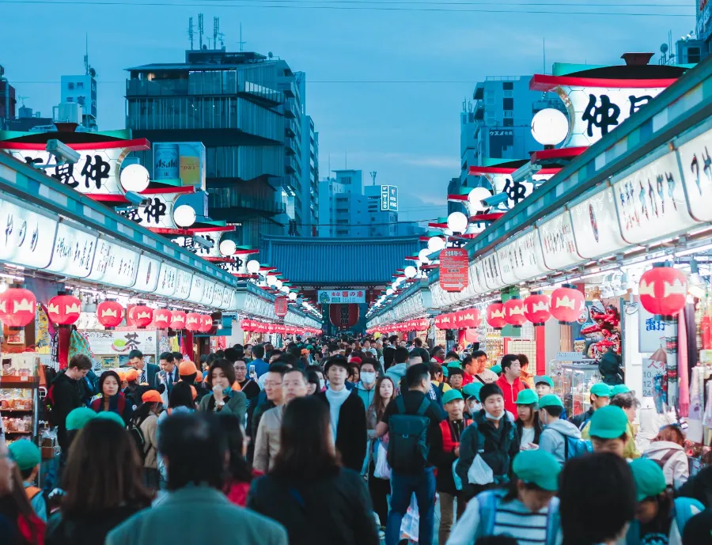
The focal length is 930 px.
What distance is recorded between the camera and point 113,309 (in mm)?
15812

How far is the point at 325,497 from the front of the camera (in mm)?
4438

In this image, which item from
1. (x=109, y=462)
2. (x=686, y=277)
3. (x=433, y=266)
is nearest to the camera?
(x=109, y=462)

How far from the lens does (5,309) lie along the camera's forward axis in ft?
36.8

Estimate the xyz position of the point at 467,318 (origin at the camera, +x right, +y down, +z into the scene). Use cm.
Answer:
(281, 115, 2322)

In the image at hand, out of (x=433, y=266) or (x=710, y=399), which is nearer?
(x=710, y=399)

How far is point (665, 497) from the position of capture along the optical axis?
16.0ft

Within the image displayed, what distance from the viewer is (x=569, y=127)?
39.5 feet

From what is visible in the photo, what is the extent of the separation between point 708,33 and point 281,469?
61.1 metres

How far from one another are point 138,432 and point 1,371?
5580 millimetres

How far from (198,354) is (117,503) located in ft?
93.0

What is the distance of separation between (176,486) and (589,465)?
168 cm

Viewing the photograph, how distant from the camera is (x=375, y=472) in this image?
31.5 feet

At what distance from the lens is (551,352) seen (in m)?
19.2

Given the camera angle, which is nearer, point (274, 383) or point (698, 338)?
point (274, 383)

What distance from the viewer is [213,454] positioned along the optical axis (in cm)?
348

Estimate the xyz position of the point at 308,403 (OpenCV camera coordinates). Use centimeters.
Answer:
(-24, 66, 462)

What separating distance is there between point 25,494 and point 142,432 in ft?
14.9

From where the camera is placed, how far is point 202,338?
108ft

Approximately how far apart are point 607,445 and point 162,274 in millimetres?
14462

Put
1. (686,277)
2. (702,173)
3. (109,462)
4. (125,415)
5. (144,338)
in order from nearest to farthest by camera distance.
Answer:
(109,462) → (702,173) → (686,277) → (125,415) → (144,338)

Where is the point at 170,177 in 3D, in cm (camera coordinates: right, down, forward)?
(-1088, -557, 5425)

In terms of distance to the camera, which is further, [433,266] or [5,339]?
[433,266]
